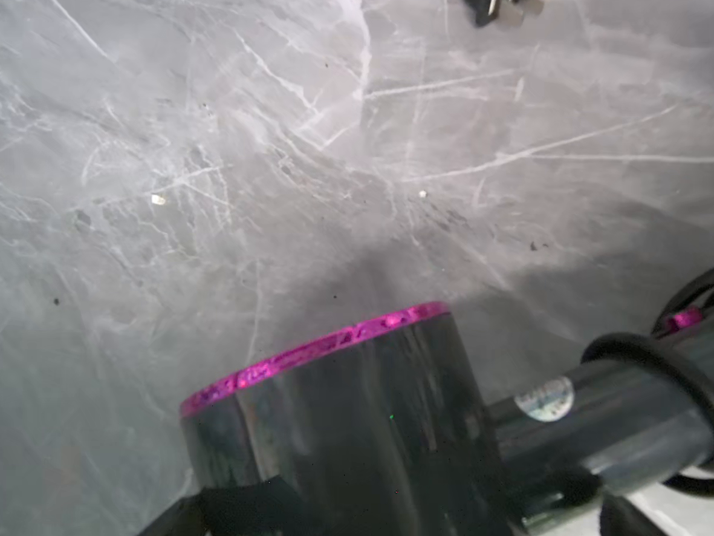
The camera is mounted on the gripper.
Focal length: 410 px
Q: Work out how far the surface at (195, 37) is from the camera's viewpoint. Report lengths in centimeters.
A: ~19.3 centimeters
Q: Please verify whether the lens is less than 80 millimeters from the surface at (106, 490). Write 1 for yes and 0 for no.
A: 0
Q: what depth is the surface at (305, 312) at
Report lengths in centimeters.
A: ~15.8 centimeters
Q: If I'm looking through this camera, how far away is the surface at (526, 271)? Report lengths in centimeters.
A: ~15.0 centimeters
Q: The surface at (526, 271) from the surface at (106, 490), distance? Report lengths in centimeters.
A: ~16.9 centimeters
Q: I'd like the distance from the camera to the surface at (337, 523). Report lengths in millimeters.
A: ~75 millimeters
